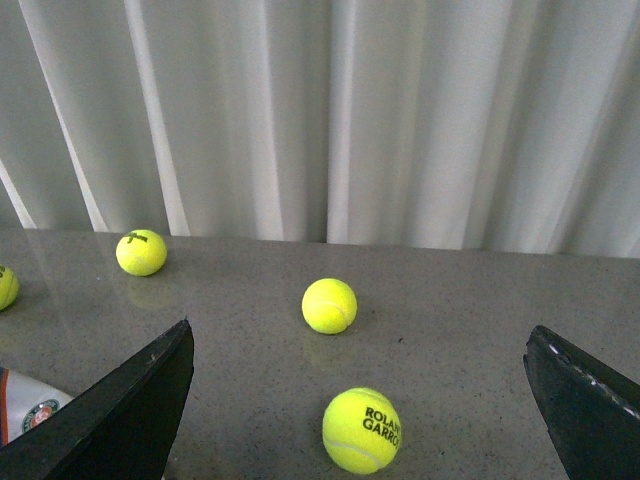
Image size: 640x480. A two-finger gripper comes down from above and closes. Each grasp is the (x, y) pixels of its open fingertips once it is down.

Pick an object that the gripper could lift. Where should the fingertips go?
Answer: [[110, 261], [173, 247]]

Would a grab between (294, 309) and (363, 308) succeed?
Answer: Yes

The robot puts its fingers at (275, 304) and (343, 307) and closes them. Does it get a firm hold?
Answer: No

